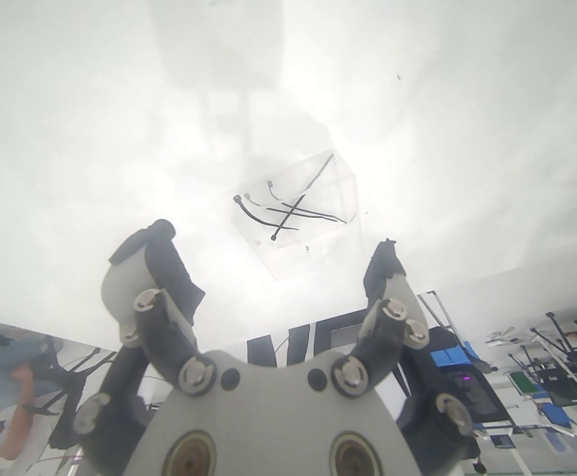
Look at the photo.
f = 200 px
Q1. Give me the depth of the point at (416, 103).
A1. 144 millimetres

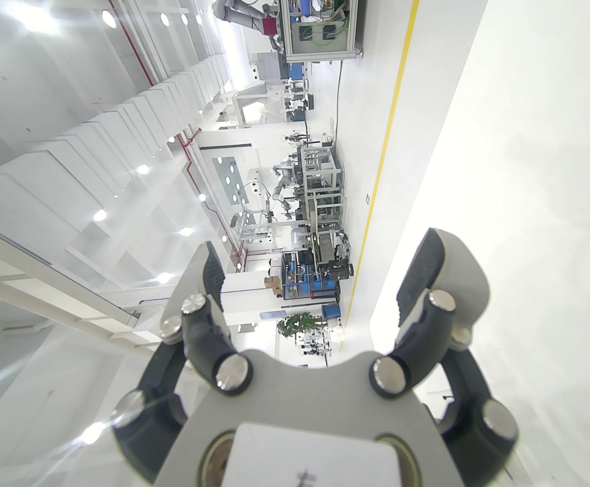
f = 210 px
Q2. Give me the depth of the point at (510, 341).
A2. 238 millimetres

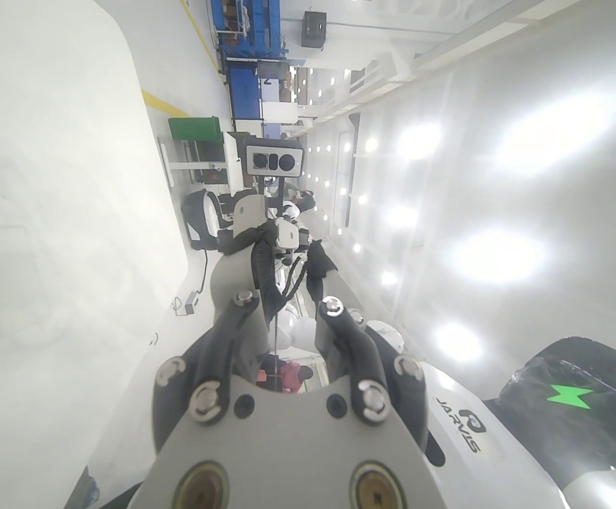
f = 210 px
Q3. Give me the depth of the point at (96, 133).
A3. 355 millimetres

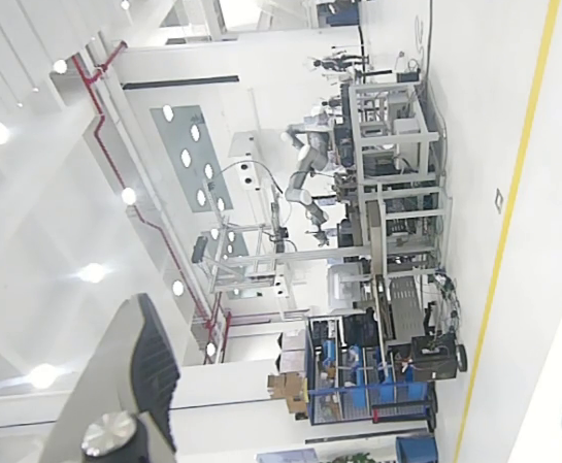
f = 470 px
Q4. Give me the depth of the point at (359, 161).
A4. 4129 millimetres

